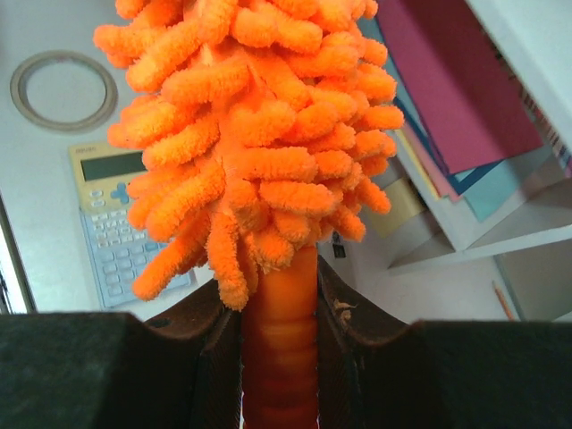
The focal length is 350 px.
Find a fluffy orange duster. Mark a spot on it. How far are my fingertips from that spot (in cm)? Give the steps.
Where the fingertips would meet: at (281, 259), depth ~ 14.9 cm
Fluffy orange duster: at (266, 112), depth ~ 8.2 cm
Ahead = object depth - fingertip depth = 8.2 - 14.9 = -6.7 cm
Right of the fingertips ~ -0.3 cm
Down from the fingertips ~ -4.2 cm
Straight-line distance = sqrt(ahead**2 + right**2 + down**2) = sqrt((-6.7)**2 + (-0.3)**2 + (-4.2)**2) = 7.9 cm
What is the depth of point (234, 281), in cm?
8.7
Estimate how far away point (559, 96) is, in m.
0.213
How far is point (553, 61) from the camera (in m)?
0.222
